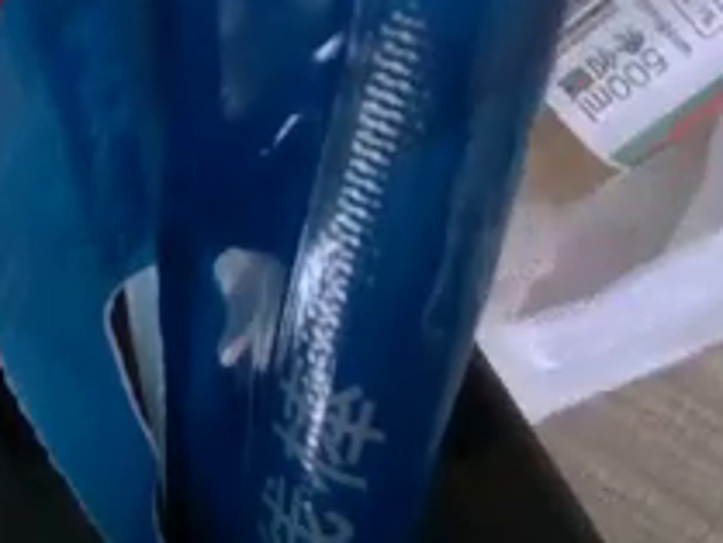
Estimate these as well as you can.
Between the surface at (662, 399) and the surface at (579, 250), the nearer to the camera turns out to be the surface at (579, 250).
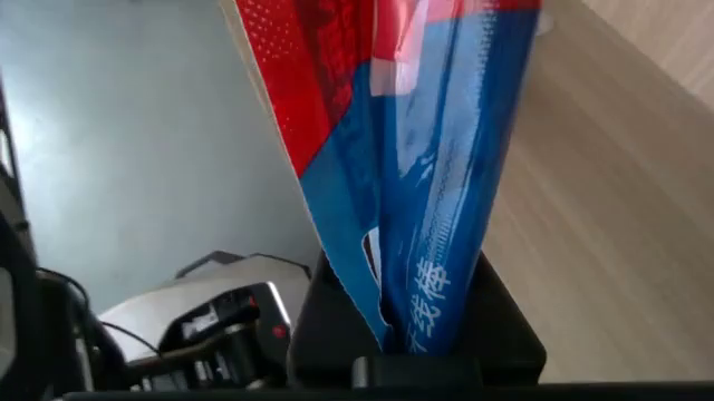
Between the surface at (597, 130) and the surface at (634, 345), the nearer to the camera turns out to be the surface at (634, 345).
